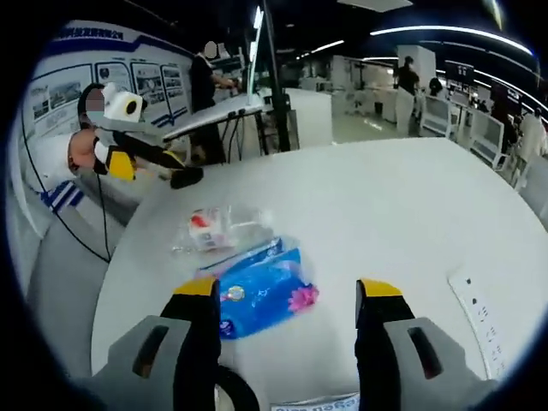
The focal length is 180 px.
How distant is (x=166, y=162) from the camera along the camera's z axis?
0.249m

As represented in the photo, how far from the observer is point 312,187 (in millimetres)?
347

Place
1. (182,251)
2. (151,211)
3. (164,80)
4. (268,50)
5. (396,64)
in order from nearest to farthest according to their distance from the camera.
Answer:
(182,251)
(151,211)
(268,50)
(164,80)
(396,64)

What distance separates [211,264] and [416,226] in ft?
1.038

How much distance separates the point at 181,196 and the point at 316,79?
4807 mm

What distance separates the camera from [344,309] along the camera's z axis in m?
0.161

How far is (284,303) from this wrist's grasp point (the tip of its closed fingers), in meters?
0.067

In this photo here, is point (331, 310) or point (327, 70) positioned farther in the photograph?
point (327, 70)

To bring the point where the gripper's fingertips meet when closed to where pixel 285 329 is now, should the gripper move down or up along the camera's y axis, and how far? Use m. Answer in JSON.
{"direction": "down", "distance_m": 0.078}

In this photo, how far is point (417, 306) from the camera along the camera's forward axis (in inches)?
5.43

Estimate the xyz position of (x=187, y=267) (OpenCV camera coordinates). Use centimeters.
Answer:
(-13.9, 9.9, 22.5)

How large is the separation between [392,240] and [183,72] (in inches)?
183.99

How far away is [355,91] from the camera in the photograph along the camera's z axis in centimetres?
370.6

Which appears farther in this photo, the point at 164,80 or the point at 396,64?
the point at 396,64

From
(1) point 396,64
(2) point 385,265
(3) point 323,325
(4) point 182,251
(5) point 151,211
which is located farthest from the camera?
(1) point 396,64

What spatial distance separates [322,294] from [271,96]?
0.549m

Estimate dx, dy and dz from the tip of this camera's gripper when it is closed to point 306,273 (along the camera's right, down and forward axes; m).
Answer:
(0.017, 0.034, 0.077)

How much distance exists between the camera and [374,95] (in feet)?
11.611

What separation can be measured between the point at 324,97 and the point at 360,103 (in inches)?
115.02

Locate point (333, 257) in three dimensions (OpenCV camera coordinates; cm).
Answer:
(6.4, 7.4, 21.8)

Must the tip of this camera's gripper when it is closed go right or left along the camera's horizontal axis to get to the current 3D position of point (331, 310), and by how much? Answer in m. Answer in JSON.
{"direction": "right", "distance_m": 0.040}

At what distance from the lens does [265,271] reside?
18.9 centimetres

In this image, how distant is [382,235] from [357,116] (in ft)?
13.868

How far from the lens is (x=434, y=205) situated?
0.257m

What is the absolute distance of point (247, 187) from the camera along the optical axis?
0.374m

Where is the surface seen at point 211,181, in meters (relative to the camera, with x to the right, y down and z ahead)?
(-0.177, -0.045, 0.418)
